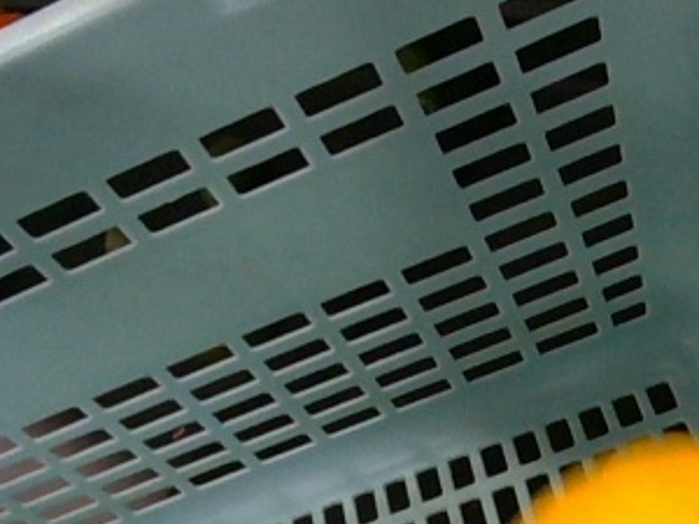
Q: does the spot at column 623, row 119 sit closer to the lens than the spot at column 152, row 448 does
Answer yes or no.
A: yes
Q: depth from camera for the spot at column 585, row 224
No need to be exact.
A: 31 centimeters or so.
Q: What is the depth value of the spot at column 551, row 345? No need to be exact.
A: Close to 35 centimeters.
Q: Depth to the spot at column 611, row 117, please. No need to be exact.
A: That's 29 centimeters.
